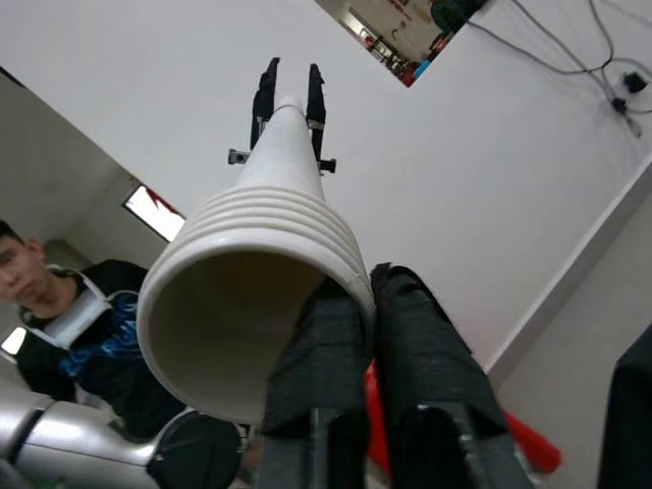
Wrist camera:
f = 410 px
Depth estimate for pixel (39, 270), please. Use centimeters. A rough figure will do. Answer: 93 centimeters
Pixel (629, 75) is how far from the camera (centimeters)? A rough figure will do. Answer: 124 centimeters
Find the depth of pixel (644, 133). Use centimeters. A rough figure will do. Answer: 127 centimeters
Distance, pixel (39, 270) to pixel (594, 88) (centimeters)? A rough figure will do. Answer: 160 centimeters
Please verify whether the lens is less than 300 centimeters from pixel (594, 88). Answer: yes
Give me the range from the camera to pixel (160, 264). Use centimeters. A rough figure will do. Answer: 8 centimeters
